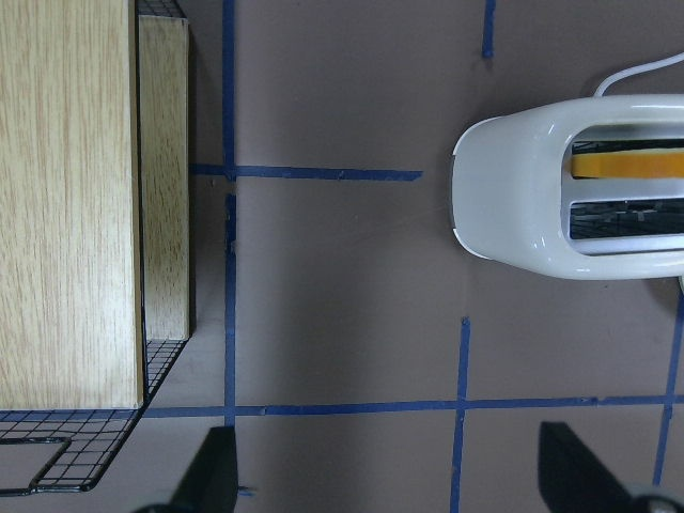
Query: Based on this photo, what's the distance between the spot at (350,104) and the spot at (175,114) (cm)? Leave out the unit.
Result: 15.9
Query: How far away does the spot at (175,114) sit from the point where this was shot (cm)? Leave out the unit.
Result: 44.2
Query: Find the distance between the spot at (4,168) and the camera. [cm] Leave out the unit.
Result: 27.7
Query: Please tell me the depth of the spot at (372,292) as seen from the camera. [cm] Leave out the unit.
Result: 49.9
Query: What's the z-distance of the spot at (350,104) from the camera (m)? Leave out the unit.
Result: 0.470
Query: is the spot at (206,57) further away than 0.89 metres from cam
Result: no
